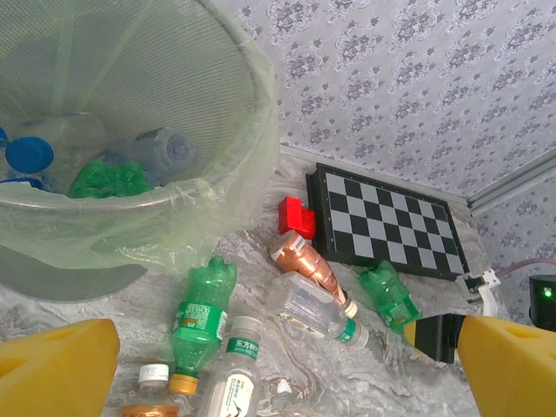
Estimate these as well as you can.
**Question:** If the photo were rotated 180 degrees, which side of the green bottle at (x=201, y=316) would the white-labelled bottle at (x=304, y=304) be on, right or left?
**Answer:** Left

**Question:** To make the white-labelled bottle at (x=304, y=304)'s bounding box enclose the green bottle at (x=201, y=316) as well, do you extend it on the left or right side?
**Answer:** Left

